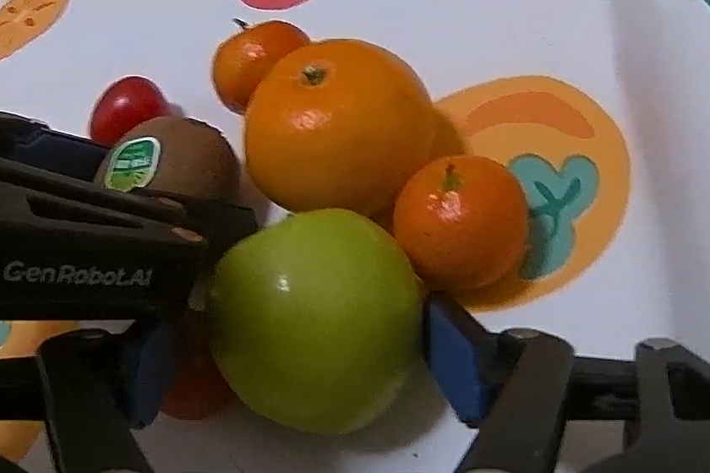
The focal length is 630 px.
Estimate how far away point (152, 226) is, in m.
0.127
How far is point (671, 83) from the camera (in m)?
0.136
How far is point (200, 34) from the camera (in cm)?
29.1
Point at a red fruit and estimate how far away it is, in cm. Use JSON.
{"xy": [132, 101], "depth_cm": 24.1}
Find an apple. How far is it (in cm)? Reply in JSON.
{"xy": [315, 304], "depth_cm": 11.9}
